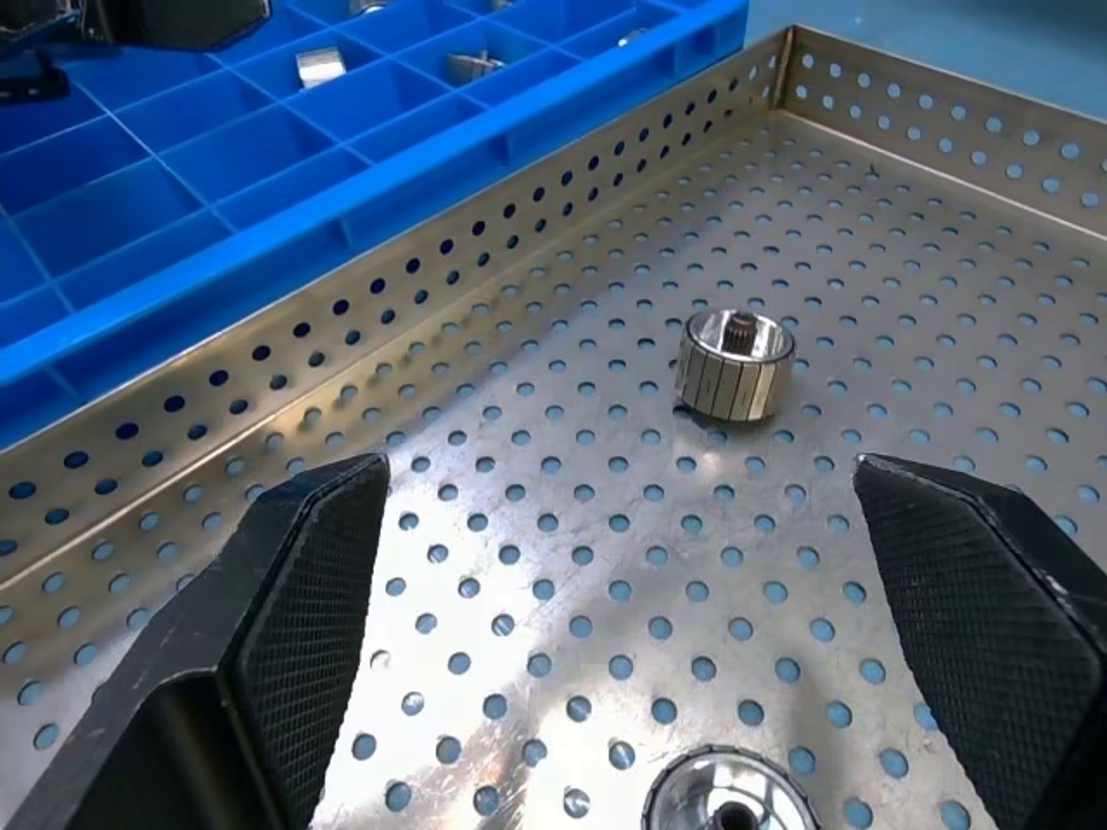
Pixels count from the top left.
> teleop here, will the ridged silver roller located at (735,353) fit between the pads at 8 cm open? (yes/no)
yes
